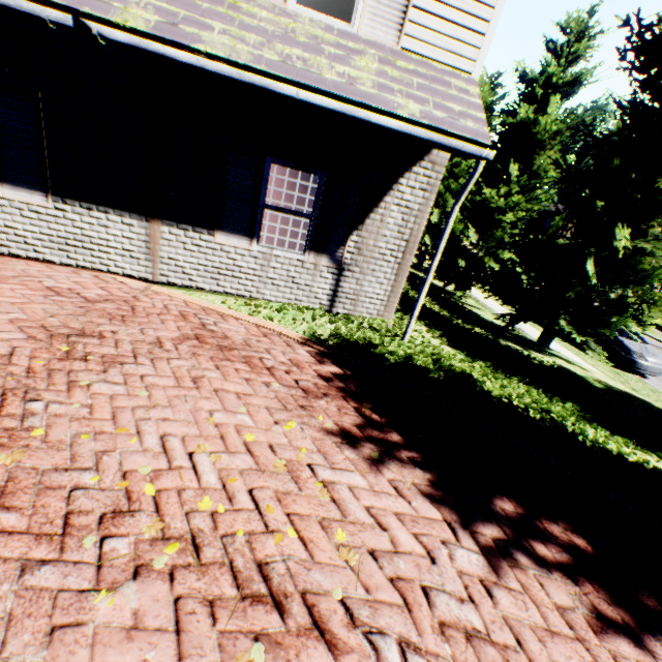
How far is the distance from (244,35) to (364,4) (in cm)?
197

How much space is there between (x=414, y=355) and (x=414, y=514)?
129 inches

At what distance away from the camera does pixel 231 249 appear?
6156mm

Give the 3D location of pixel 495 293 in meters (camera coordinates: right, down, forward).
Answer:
(5.45, -1.25, 10.94)

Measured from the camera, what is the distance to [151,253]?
6.02 metres

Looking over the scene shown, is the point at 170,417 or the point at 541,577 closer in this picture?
the point at 541,577

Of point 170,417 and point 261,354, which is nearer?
point 170,417

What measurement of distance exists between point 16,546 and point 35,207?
5672 mm

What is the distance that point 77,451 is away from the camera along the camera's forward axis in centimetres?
267

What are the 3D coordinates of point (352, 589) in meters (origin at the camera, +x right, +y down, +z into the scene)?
(0.14, 1.68, 2.16)

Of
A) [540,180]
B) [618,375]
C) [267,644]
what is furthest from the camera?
[540,180]

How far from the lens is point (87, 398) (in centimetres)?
322

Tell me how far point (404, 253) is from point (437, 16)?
3.59m

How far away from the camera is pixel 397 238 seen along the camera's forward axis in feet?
21.1

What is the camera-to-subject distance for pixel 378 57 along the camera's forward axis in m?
4.86

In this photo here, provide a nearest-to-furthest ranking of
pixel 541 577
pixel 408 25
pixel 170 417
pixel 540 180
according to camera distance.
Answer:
pixel 541 577 < pixel 170 417 < pixel 408 25 < pixel 540 180

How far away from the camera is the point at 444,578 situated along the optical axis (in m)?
2.35

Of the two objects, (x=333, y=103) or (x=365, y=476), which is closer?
(x=365, y=476)

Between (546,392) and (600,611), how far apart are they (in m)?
4.83

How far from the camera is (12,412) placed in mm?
2902

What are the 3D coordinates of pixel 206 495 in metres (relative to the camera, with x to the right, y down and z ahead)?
(-0.95, 1.26, 2.52)

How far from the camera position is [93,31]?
3568 millimetres

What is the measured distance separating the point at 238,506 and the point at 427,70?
6.31 meters
